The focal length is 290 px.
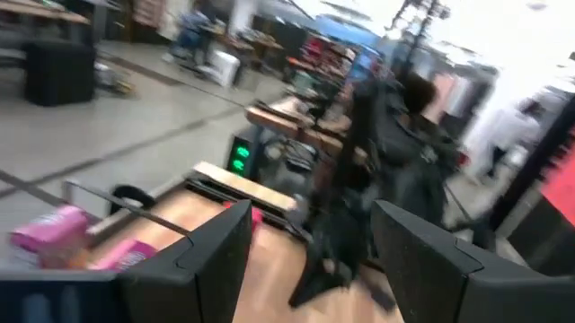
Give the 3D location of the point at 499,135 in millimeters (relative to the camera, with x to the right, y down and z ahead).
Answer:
(3399, -465, 4647)

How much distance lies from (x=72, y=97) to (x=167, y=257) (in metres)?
3.70

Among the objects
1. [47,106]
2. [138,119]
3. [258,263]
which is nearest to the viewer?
[258,263]

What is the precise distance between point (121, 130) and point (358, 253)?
3121mm

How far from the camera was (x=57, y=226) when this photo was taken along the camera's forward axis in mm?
339

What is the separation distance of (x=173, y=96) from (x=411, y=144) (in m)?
4.45

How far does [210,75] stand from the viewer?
5397mm

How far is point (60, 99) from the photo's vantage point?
2.85 metres

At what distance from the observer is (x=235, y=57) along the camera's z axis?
16.690 feet

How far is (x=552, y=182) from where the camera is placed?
3066 mm

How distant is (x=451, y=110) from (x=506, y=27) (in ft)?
4.62

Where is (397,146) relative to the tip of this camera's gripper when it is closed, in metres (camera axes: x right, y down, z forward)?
(0.137, -0.042, 0.285)

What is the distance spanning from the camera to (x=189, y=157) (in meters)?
2.83

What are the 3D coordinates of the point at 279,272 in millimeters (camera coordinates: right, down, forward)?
(-20, 235, 629)

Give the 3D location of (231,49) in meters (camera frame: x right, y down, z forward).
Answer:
(-1.066, -2.101, 5.338)

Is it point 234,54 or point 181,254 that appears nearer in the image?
point 181,254

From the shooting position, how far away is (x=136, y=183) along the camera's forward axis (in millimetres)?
2208

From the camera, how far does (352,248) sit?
14.01 inches

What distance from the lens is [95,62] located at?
303.0 cm

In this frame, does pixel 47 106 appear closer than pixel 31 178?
No

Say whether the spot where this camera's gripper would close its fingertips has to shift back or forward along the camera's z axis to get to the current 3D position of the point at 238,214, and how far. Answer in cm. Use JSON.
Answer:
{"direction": "back", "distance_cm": 2.0}

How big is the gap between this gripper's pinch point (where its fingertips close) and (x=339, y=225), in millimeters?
258

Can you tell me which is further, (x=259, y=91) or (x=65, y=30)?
(x=259, y=91)

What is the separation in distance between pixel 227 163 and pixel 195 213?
5.605 ft

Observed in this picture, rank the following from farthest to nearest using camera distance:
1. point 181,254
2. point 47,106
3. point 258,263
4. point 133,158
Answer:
1. point 47,106
2. point 133,158
3. point 258,263
4. point 181,254

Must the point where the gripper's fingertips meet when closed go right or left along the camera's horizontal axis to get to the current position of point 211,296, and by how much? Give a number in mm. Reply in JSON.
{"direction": "left", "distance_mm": 28}

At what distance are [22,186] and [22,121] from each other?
3.358 feet
